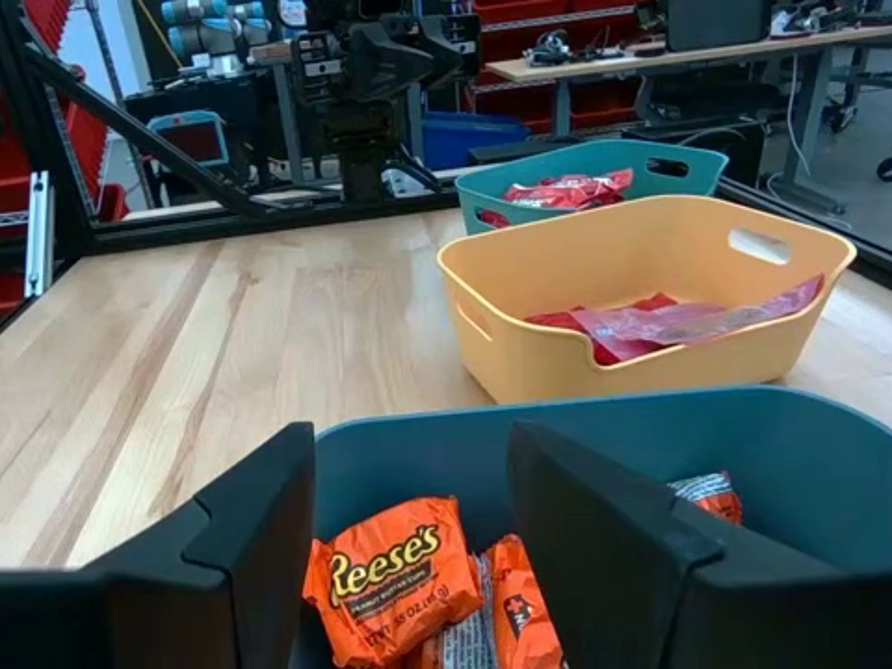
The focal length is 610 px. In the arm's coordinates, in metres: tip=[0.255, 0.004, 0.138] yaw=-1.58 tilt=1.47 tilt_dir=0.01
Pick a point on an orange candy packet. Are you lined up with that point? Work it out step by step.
Orange candy packet: at (389, 577)
Where the gripper would land if lowered vertically: below the image
Error right in the image: about -0.015 m
Error up in the image: about 0.061 m
Image right, in the arm's axes = (cos(yaw), sin(yaw)) = (cos(-1.58), sin(-1.58)) = (-0.009, -1.000)
Image up, in the arm's axes = (-sin(yaw), cos(yaw)) = (1.000, -0.009)
Move = error right * image right + error up * image up = -0.015 * (-0.009, -1.000) + 0.061 * (1.000, -0.009) = (0.061, 0.014) m
New position = tip + move = (0.255, 0.004) + (0.061, 0.014) = (0.316, 0.018) m
Length of the move = sqrt(0.061^2 + 0.014^2) = 0.063 m
Lined up (within 0.02 m)? 0.063 >= 0.02, so no
